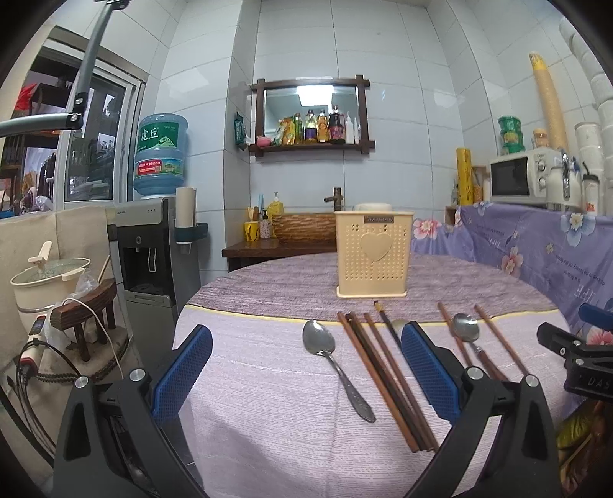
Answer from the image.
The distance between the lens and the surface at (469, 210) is 41.7 inches.
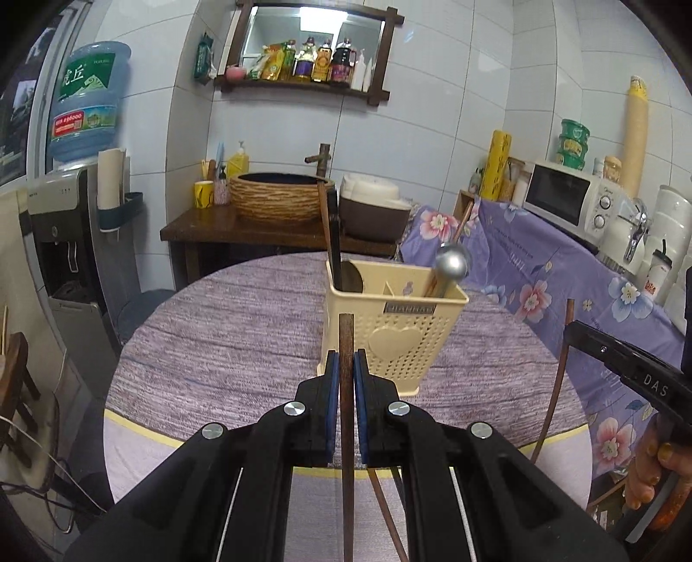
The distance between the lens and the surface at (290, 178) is 40.2 inches.
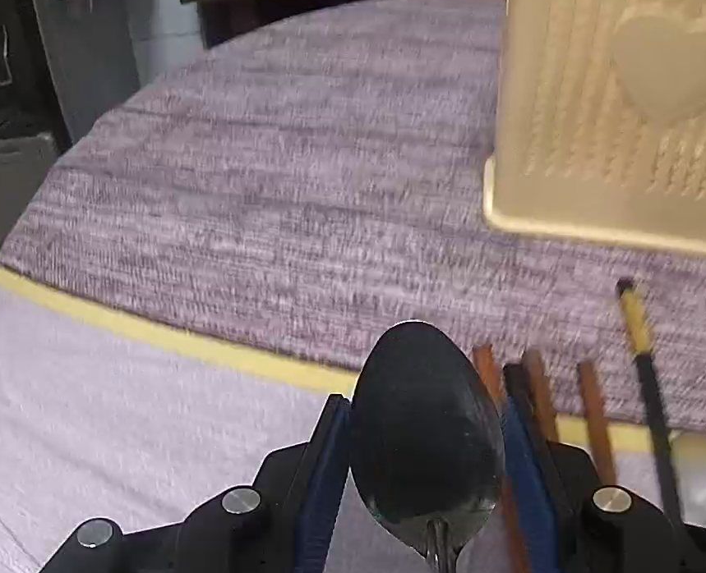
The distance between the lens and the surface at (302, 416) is 7.0 inches.
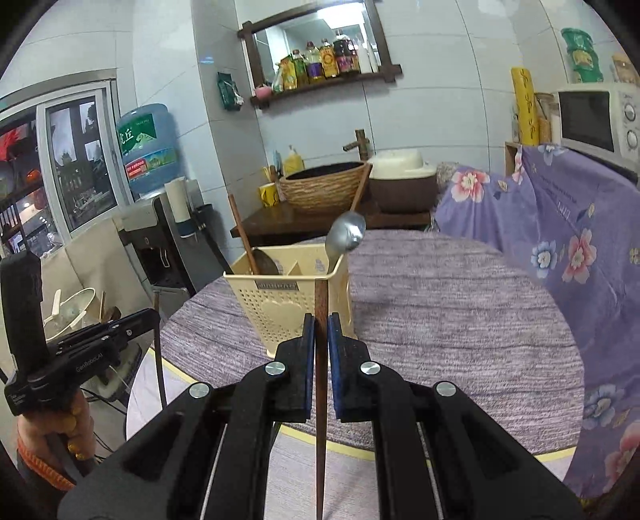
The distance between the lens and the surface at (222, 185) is 38.2 inches.
